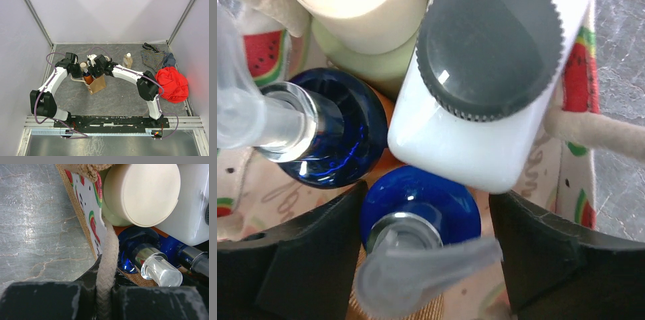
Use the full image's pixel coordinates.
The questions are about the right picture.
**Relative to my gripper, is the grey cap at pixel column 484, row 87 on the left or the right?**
Pretty sure it's right.

